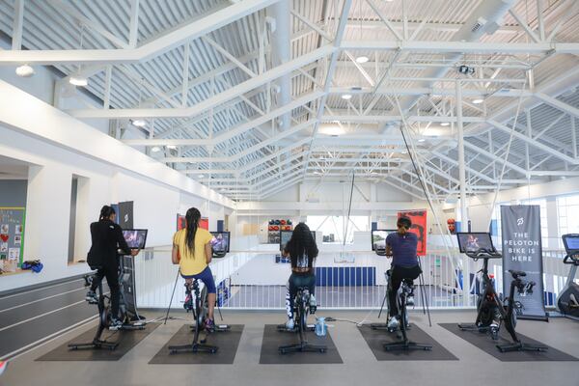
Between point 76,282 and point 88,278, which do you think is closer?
point 88,278

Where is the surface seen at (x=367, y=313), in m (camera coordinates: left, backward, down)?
(-1.16, -5.57, 1.80)

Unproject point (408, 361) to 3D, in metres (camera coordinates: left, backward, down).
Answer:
(-1.17, -3.64, 1.65)

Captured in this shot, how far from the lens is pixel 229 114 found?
11.2 meters

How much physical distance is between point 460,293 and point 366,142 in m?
6.94

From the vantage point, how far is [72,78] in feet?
19.5

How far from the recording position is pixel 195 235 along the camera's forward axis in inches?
154

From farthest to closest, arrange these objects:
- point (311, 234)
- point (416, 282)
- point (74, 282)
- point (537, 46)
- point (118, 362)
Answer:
1. point (416, 282)
2. point (74, 282)
3. point (537, 46)
4. point (311, 234)
5. point (118, 362)

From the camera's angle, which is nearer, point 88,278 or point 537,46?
point 88,278

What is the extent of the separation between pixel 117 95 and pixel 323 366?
7.52 m

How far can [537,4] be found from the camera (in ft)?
18.7

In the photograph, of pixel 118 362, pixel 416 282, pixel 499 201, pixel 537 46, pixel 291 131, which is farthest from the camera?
pixel 499 201

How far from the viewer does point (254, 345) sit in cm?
409

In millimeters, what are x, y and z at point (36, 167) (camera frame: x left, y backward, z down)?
(4642, -6820, -469)

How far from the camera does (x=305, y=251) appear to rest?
4164mm

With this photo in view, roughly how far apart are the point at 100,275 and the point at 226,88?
635cm

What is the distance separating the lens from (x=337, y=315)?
5.43 meters

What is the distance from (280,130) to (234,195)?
12414 millimetres

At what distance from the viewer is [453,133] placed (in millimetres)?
12094

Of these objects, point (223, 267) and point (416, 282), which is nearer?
point (223, 267)

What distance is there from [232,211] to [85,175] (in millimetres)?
17869

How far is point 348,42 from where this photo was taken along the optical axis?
6.05 meters

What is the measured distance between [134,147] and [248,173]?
8945 millimetres
